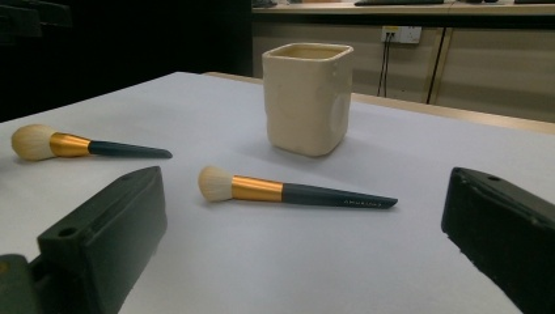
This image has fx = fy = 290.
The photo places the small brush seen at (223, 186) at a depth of 0.25 m.
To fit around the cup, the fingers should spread 0.09 m.
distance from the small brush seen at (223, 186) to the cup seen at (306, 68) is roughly 0.13 m
